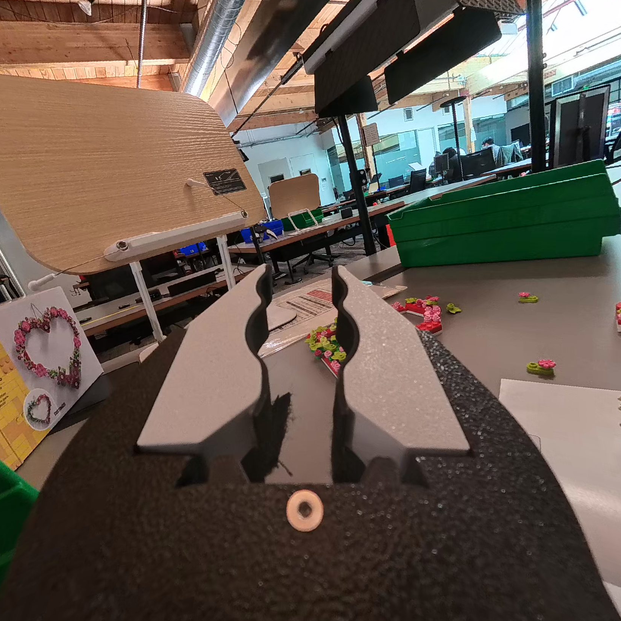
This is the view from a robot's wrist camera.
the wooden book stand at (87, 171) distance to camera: 35.0 centimetres
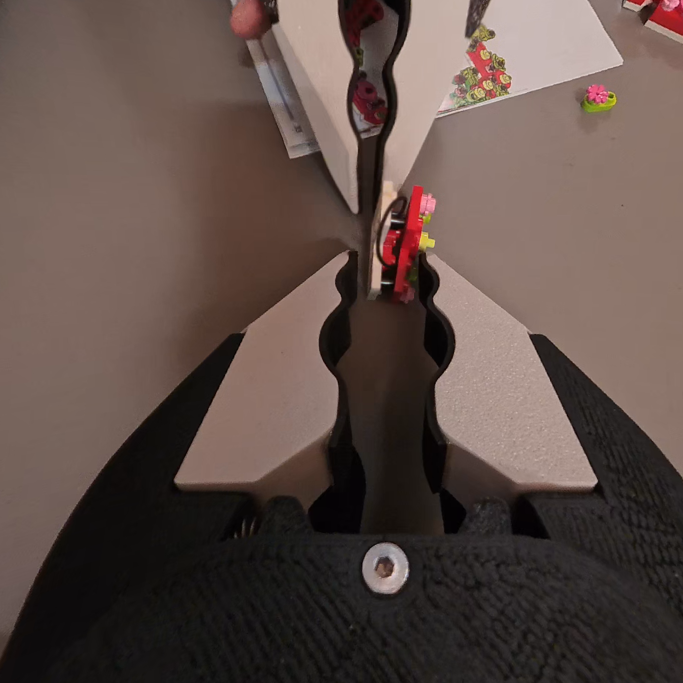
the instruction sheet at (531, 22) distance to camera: 16.9 centimetres
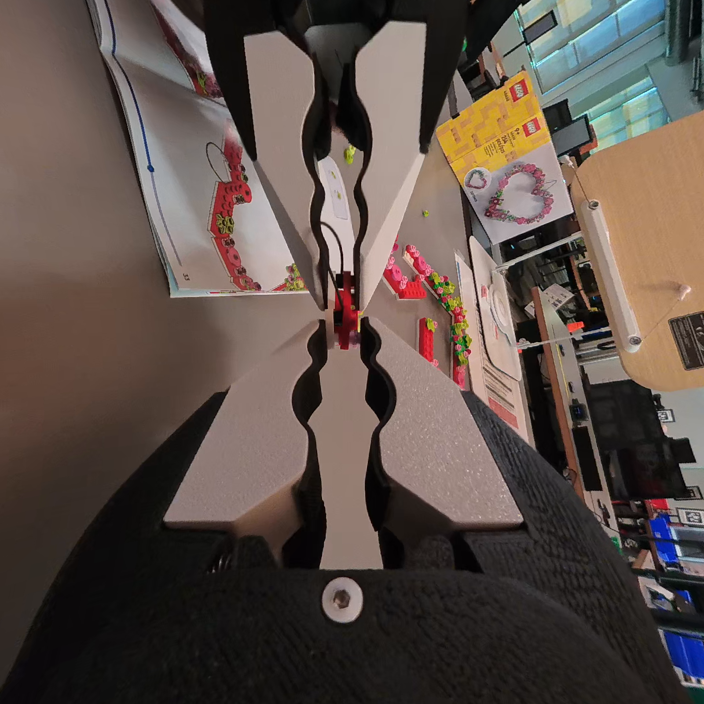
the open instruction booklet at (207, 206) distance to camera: 19.5 centimetres
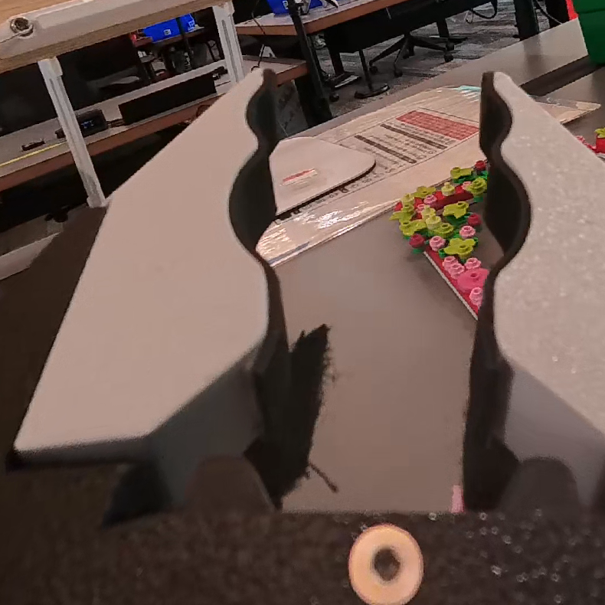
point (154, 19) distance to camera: 40.7 centimetres
